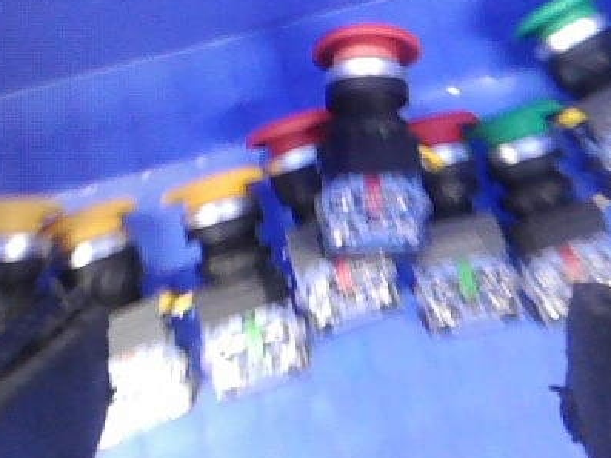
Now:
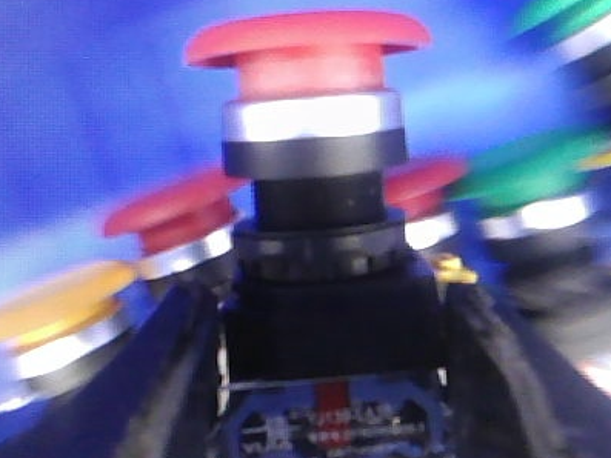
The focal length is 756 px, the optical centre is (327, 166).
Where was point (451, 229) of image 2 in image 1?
[465, 155]
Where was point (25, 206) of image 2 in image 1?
[181, 139]
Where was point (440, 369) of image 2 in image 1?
moved
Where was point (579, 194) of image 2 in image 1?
[547, 142]
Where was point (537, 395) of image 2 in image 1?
on the gripper
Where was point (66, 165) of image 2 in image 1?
[210, 114]
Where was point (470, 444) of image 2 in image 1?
on the gripper
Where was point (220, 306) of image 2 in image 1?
on the gripper
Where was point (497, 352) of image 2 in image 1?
on the gripper
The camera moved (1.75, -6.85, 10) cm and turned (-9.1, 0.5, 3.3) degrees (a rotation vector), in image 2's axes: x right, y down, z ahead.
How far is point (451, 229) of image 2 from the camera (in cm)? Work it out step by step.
Match in image 1: (465, 155)
Lens distortion: small
Corrected for the turn = (465, 155) rotated by (9.1, -0.5, -3.3) degrees = (456, 26)
Parallax in y = 26 - 229 = -203 px
Pixels from centre = 26 - 166 = -140 px
Depth = (focal length × move down - pixels from centre × move ahead) / parallax = (756 × (-6.85) - (-140) × 10) / (-203) = (-5178.6 - (-1400)) / (-203) = -3778.6 / (-203) = 18.6 cm
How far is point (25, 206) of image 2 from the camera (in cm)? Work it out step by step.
Match in image 1: (181, 139)
Lens distortion: small
Corrected for the turn = (181, 139) rotated by (9.1, -0.5, -3.3) degrees = (167, 26)
Parallax in y = 26 - 206 = -180 px
Pixels from centre = 26 - 166 = -140 px
Depth = (focal length × move down - pixels from centre × move ahead) / parallax = (756 × (-6.85) - (-140) × 10) / (-180) = (-5178.6 - (-1400)) / (-180) = -3778.6 / (-180) = 21.0 cm
